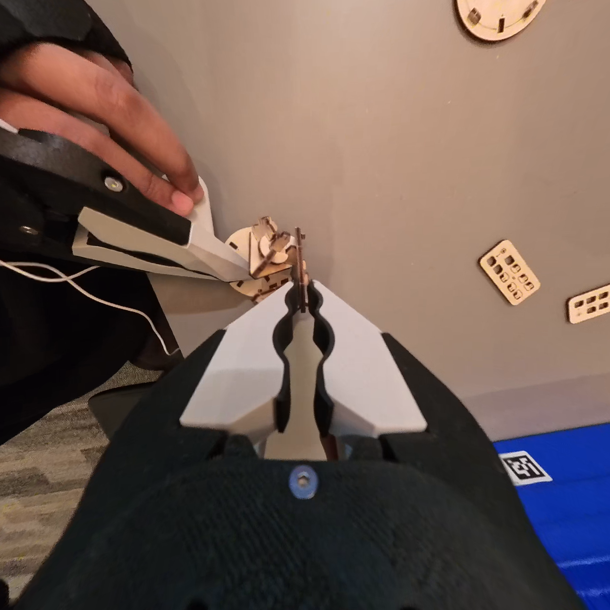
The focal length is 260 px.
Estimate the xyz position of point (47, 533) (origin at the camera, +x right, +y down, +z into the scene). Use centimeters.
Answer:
(-144.0, 127.9, 143.3)

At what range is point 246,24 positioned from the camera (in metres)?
0.148

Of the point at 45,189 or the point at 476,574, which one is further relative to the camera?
the point at 45,189

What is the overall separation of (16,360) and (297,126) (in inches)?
10.37

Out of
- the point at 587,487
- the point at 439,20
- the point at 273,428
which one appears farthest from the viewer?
the point at 587,487

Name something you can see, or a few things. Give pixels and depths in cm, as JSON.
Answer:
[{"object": "blue mat", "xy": [561, 495], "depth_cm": 20.8}, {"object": "model", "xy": [264, 260], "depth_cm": 13.5}, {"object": "disc", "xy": [495, 16], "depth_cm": 14.5}]

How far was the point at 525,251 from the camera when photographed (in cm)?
19.7

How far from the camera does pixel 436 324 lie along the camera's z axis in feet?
0.717

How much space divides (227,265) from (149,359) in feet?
0.743

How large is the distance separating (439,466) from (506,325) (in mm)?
219

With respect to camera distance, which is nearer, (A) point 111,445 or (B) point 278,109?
(A) point 111,445

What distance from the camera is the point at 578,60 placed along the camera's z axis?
0.154m

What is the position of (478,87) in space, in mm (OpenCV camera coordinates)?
(108, -135, 159)

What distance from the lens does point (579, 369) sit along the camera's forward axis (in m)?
0.236

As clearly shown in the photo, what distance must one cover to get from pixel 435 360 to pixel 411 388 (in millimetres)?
183

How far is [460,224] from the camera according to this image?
0.189 meters

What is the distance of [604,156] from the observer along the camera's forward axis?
0.173 m

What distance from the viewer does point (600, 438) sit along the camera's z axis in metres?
0.245
